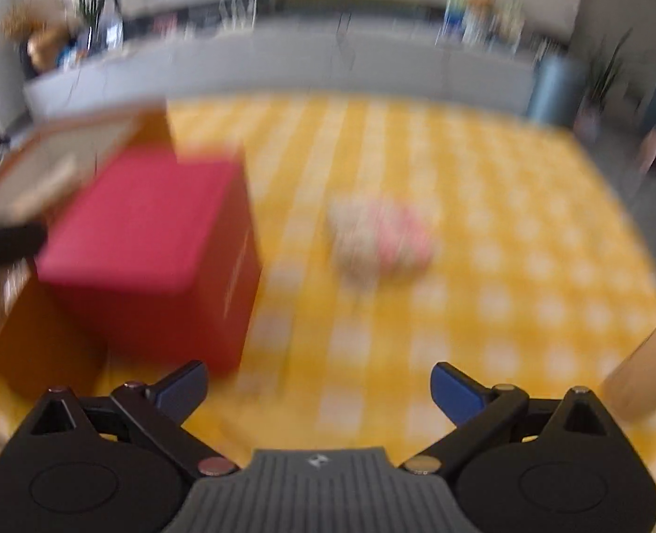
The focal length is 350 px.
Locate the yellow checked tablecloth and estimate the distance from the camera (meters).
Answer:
[489,256], 0.296 meters

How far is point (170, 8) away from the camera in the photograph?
4.539ft

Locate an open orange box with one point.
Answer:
[68,162]

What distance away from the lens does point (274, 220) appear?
12.69 inches

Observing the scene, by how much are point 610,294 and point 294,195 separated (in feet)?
1.110

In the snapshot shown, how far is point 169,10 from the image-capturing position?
4.570ft

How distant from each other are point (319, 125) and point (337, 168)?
0.104 meters

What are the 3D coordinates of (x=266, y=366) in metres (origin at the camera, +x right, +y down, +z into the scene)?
(-0.042, 0.068, 0.232)

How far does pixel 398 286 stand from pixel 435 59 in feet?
4.797

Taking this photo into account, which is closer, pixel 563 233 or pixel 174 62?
pixel 563 233

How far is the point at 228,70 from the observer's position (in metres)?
1.467

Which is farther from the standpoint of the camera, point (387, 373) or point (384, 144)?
point (384, 144)

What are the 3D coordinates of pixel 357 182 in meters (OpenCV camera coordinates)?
(0.031, -0.087, 0.358)

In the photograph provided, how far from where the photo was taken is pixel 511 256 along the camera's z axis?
29.6 cm

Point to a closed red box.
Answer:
(152, 246)

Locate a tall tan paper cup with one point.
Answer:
(653,368)

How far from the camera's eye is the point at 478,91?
4.560ft

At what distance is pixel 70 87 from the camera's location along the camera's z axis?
149.2cm

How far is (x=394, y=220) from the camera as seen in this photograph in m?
0.295

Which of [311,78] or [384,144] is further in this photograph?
[311,78]

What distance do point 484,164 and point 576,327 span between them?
0.756 ft
